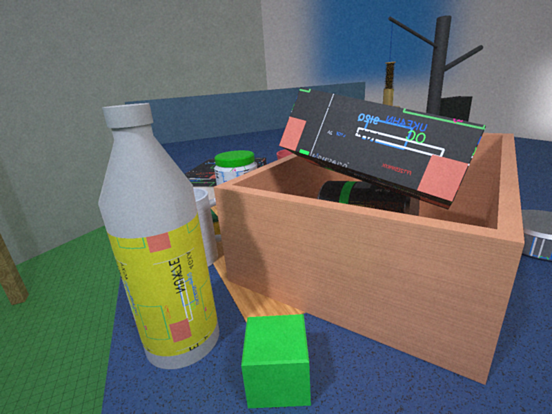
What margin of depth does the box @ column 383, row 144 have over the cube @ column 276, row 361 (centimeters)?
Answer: 7
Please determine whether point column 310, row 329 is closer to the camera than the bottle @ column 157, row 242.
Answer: no
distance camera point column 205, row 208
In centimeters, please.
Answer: 38
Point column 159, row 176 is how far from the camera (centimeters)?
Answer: 21
